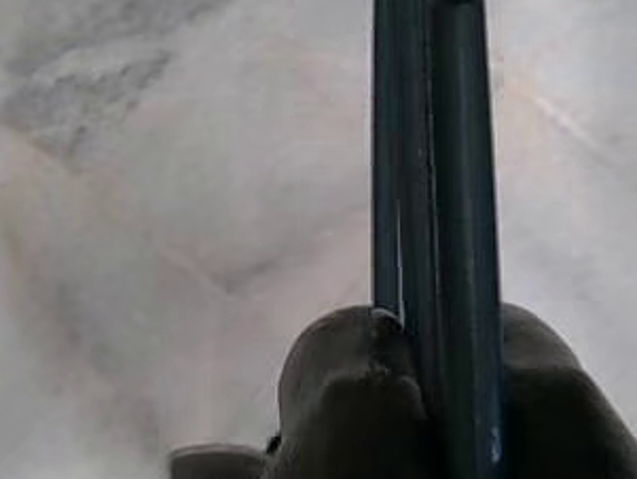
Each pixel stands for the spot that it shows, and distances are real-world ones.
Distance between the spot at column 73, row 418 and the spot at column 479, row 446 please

About 23.2 inches.

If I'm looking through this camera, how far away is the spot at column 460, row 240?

Looks like 2.8 inches.

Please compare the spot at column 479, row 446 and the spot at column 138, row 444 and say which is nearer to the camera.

It looks like the spot at column 479, row 446 is nearer.

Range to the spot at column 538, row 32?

Maybe 23.7 inches.

